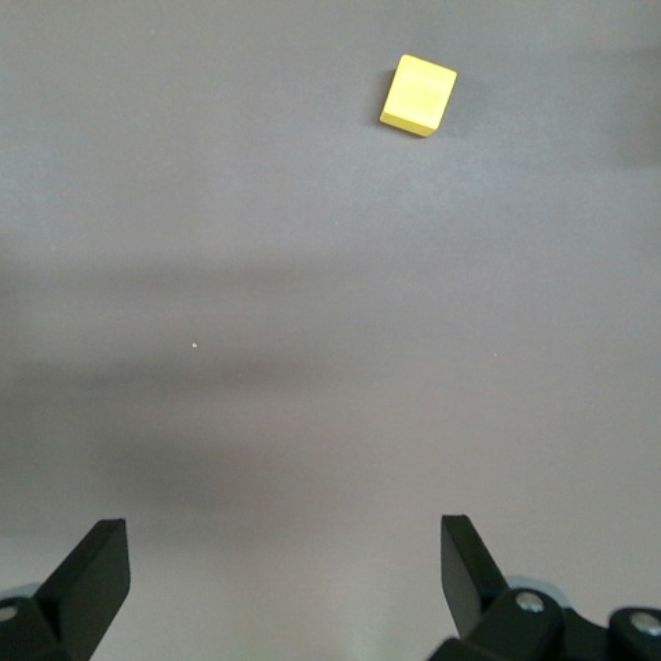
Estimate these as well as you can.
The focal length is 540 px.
the yellow block camera distance: 17.5 in
the yellow block span across: 2.0 in
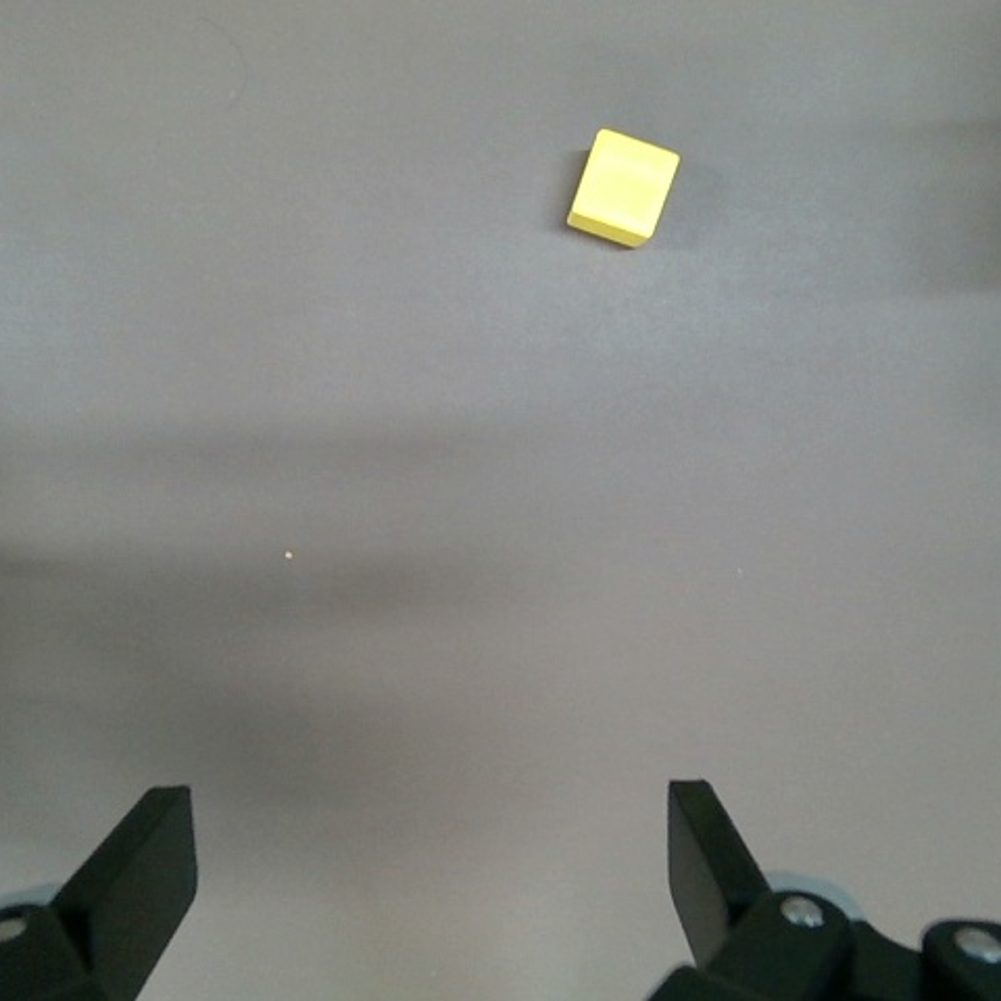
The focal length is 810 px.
the block camera distance: 17.9 in
the block span across: 2.0 in
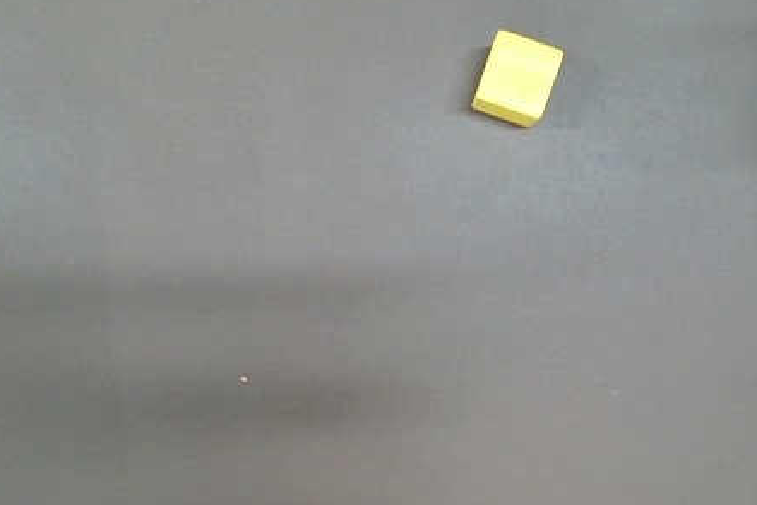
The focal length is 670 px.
the block camera distance: 18.0 in
